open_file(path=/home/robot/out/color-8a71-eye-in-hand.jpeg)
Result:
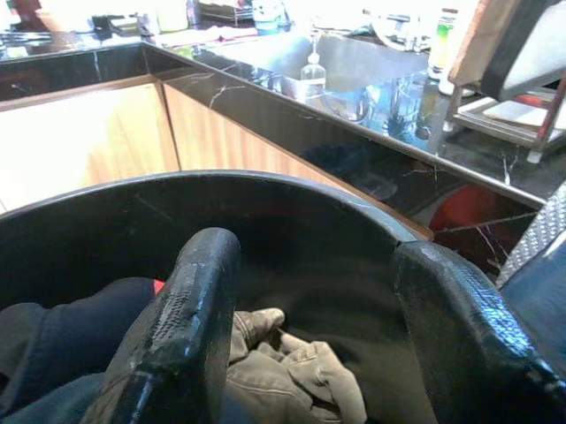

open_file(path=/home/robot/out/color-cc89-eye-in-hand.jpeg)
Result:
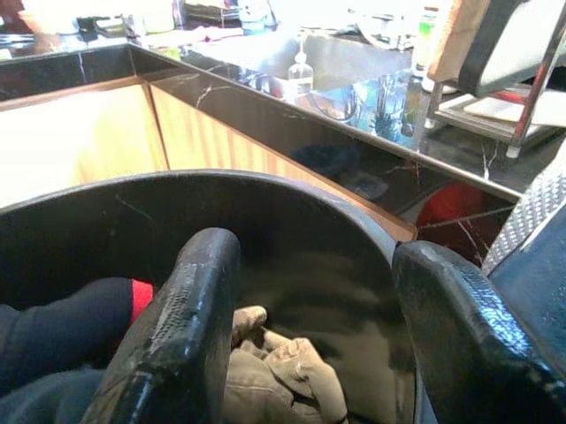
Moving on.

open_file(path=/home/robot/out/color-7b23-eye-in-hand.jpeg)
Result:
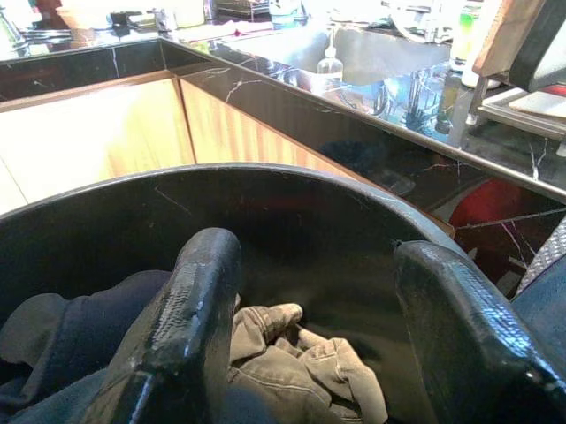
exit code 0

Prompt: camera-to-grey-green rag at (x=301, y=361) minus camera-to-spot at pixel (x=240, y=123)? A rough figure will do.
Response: approx. -607 mm

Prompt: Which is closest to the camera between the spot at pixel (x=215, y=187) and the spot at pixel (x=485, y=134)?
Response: the spot at pixel (x=215, y=187)

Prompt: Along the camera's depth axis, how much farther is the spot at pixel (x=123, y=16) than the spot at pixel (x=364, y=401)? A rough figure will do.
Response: approx. 1079 mm

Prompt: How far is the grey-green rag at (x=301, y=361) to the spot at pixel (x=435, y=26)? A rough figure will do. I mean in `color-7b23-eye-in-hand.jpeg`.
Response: approx. 817 mm

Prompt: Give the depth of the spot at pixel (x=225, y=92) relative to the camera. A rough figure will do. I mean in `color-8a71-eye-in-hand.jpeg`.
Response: approx. 790 mm

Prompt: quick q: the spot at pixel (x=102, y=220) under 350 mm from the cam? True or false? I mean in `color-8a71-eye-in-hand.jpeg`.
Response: true

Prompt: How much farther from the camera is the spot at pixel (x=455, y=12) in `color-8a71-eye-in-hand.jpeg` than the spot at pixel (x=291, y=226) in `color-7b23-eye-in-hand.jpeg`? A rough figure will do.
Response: 281 mm

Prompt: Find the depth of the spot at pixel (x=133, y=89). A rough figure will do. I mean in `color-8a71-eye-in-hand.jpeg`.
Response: approx. 1106 mm

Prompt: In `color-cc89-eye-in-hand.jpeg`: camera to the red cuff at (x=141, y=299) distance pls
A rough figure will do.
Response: approx. 220 mm

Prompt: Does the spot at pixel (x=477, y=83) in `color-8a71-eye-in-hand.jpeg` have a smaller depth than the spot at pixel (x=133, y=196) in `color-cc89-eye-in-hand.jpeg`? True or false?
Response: false

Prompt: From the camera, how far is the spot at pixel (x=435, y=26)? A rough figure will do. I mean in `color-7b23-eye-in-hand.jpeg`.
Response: approx. 798 mm

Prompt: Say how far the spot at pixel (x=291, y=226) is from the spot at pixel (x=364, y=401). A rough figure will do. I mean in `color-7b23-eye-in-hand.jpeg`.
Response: approx. 126 mm

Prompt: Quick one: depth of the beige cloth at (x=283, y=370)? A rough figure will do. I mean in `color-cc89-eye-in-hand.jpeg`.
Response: approx. 254 mm

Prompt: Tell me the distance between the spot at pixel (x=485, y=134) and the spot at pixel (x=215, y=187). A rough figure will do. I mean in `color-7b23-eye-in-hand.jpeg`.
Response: approx. 328 mm

